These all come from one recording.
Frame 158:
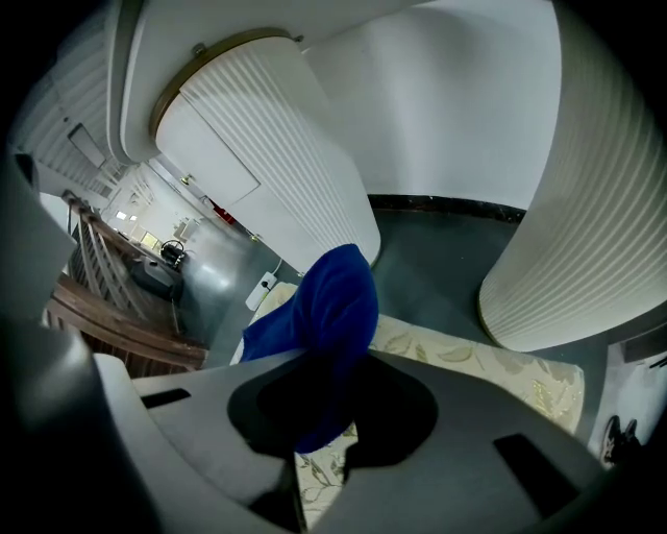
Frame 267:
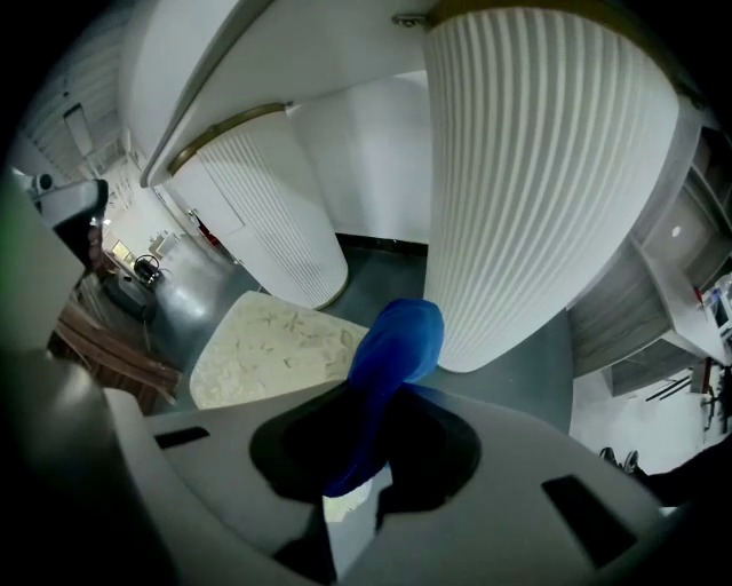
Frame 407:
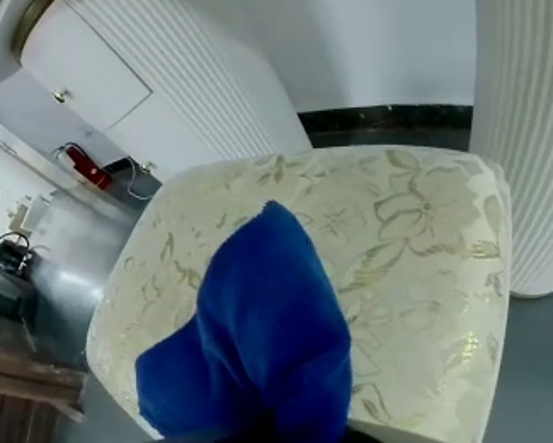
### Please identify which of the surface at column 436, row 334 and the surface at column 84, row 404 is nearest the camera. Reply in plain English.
The surface at column 436, row 334 is closest.

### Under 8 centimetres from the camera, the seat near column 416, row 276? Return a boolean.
False

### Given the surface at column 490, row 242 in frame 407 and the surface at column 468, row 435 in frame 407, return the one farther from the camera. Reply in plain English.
That would be the surface at column 490, row 242 in frame 407.

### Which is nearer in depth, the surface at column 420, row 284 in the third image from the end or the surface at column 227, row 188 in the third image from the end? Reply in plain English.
the surface at column 227, row 188 in the third image from the end

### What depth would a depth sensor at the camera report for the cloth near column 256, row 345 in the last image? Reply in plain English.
About 9.8 centimetres from the camera.

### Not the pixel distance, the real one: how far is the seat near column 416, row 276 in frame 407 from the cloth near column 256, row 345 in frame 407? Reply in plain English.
8.1 centimetres or so.

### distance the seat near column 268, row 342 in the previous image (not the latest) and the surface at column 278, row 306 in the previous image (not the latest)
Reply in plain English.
Approximately 6.8 centimetres.

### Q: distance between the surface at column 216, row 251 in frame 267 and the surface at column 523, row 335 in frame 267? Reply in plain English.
Close to 231.8 centimetres.

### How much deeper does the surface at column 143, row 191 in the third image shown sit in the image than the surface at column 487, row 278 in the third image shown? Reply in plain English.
Roughly 134.2 centimetres farther from the camera.

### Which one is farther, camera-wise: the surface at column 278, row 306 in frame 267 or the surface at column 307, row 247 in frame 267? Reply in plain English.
It would be the surface at column 307, row 247 in frame 267.

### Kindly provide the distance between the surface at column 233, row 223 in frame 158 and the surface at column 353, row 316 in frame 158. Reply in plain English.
Close to 206.2 centimetres.

